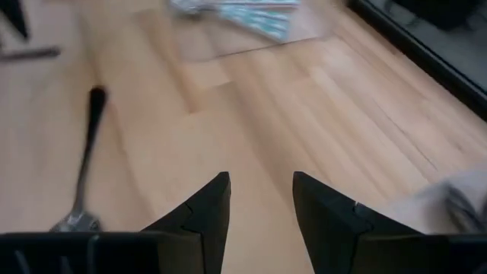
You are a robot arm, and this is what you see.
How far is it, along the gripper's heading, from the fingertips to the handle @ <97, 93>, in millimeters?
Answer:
175 millimeters.
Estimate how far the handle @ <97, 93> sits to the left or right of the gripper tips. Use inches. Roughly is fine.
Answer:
Left: 7 inches.
